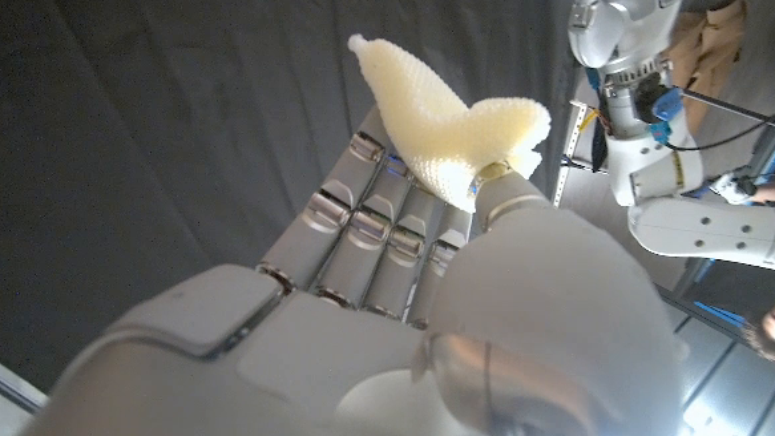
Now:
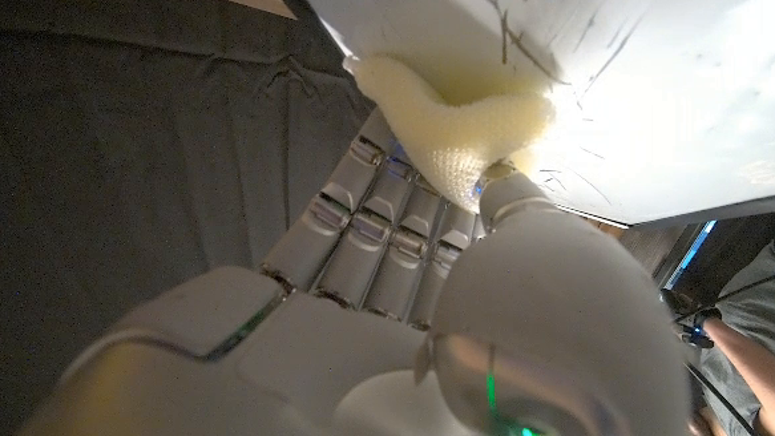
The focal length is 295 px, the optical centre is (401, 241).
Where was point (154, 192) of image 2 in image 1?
[233, 125]
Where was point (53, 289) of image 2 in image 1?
[172, 233]
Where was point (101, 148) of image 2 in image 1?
[181, 85]
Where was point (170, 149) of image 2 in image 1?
[238, 77]
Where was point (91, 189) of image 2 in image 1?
[181, 130]
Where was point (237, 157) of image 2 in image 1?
[297, 76]
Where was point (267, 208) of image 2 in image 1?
[332, 129]
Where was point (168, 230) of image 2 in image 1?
[250, 165]
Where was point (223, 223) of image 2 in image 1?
[296, 152]
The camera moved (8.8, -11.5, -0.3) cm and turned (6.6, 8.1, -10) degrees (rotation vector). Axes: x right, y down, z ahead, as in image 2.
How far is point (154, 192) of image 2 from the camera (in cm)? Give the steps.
Match in image 1: (233, 125)
Lens distortion: small, but non-square pixels can throw off triangulation
Depth by eye ≈ 53.8 cm
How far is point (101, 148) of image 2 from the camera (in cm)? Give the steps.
Match in image 1: (181, 85)
Lens distortion: small, but non-square pixels can throw off triangulation
Depth by eye ≈ 47.8 cm
